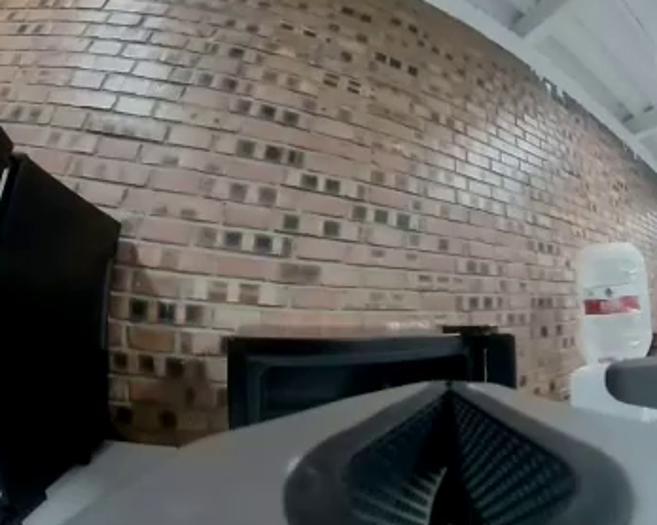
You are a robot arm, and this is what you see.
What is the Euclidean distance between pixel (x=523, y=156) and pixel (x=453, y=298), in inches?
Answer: 30.3
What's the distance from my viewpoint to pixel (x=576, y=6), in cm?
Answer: 84.4
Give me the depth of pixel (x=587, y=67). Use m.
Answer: 1.301
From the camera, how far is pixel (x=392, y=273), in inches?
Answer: 31.7
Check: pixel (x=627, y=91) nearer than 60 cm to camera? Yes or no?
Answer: no
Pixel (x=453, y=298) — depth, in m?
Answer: 0.834
